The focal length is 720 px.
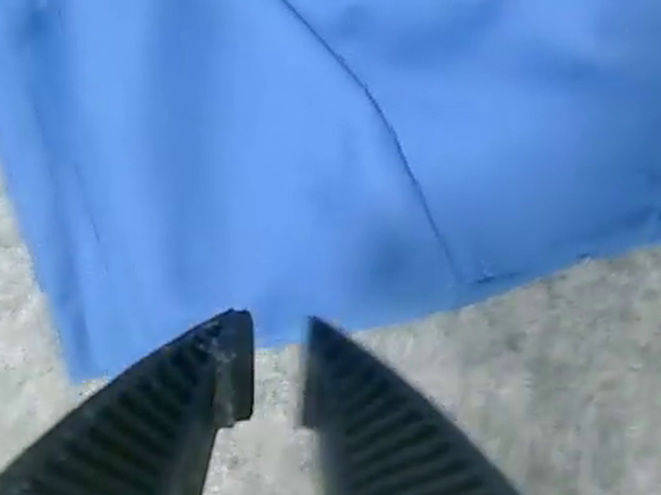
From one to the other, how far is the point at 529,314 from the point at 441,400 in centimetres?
3.8

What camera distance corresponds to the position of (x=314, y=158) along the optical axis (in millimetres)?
193

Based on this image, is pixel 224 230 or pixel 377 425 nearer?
pixel 377 425

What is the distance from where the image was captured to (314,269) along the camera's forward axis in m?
0.206

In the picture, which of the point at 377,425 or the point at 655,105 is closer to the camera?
the point at 377,425

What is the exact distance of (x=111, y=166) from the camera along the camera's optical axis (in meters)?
0.187

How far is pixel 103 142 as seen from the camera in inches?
7.26

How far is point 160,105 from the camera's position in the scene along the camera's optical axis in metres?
0.183

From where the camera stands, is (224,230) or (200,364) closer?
(200,364)

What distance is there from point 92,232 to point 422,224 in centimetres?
9.1

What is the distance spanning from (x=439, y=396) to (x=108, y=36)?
0.142 meters

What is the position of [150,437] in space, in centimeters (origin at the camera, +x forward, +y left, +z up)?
(10.1, 2.5, -2.6)

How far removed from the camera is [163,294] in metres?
0.203

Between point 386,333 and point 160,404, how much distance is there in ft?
0.383

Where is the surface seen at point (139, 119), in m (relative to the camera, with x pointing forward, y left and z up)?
(0.184, 0.049, 0.033)

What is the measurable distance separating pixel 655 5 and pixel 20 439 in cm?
21.5

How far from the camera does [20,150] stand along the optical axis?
0.183 meters

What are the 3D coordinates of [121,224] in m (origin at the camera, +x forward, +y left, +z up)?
(0.194, 0.056, 0.006)

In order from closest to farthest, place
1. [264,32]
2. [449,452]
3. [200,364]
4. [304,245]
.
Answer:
1. [449,452]
2. [200,364]
3. [264,32]
4. [304,245]

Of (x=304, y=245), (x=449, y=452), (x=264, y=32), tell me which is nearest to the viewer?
(x=449, y=452)

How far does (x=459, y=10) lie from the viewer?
0.601 ft

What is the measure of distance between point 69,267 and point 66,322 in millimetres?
17

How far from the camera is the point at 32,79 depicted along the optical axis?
0.579 feet
